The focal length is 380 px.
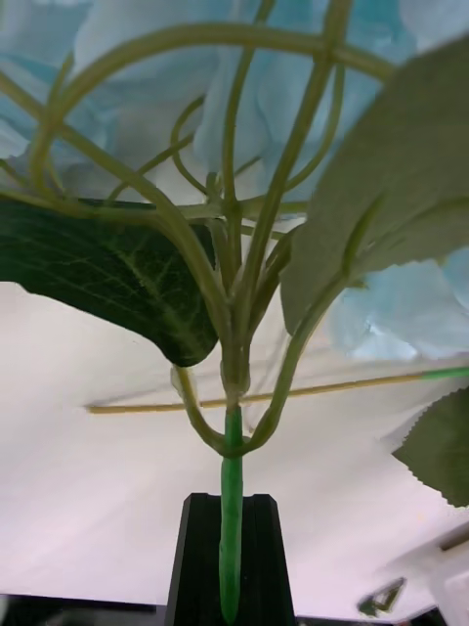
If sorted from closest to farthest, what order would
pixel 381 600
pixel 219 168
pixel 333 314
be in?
1. pixel 219 168
2. pixel 333 314
3. pixel 381 600

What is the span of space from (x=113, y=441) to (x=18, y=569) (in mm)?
159

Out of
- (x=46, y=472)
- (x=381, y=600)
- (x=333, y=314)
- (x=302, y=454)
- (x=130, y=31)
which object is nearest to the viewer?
(x=130, y=31)

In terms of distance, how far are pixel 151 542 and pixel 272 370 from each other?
196 mm

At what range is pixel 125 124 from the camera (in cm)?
10.0

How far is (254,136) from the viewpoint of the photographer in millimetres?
105

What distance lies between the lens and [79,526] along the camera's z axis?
0.851 ft

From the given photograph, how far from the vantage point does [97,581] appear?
1.055 ft

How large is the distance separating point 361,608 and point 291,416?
1.960 feet

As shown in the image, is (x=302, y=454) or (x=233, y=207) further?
(x=302, y=454)

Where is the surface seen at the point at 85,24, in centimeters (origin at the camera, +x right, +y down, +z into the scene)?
(-3.4, -6.6, 8.7)

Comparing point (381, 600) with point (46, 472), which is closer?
point (46, 472)

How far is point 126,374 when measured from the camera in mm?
184

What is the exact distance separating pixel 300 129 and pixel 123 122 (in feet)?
0.155

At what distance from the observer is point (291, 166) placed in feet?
0.358

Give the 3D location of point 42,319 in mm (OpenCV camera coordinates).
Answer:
(-77, 2, 155)

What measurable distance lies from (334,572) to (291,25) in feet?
1.850

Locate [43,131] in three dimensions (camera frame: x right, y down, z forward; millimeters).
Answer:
(-48, -46, 96)

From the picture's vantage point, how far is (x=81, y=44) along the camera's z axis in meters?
0.088

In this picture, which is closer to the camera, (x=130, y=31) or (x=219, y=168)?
(x=130, y=31)

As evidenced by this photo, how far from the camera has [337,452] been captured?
0.283 meters

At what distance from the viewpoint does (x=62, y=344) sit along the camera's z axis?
0.165 m

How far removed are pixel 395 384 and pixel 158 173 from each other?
0.205m
